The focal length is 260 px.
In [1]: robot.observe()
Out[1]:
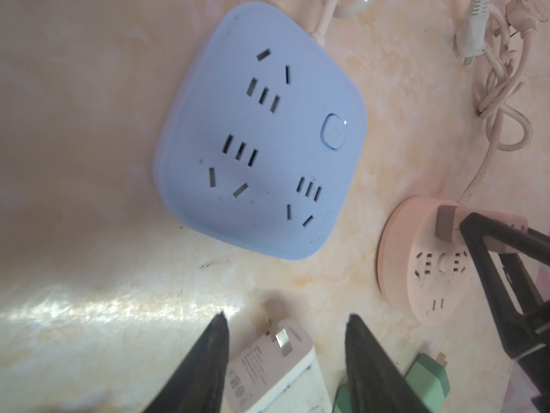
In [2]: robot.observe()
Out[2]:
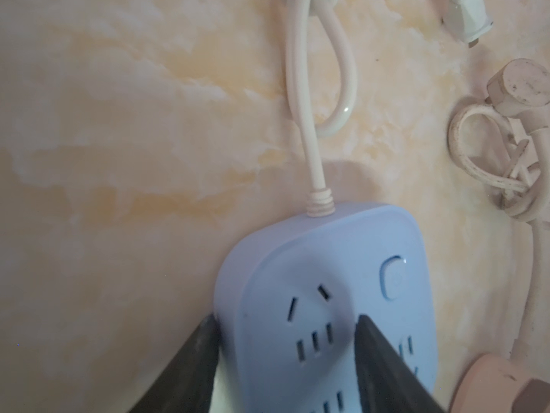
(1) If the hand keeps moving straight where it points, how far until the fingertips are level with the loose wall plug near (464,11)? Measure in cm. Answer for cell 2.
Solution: Roughly 13.7 cm.
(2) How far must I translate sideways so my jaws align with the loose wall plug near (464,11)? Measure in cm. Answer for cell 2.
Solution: Right by 11.8 cm.
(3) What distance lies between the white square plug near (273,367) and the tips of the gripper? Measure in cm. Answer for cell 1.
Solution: Roughly 6.8 cm.
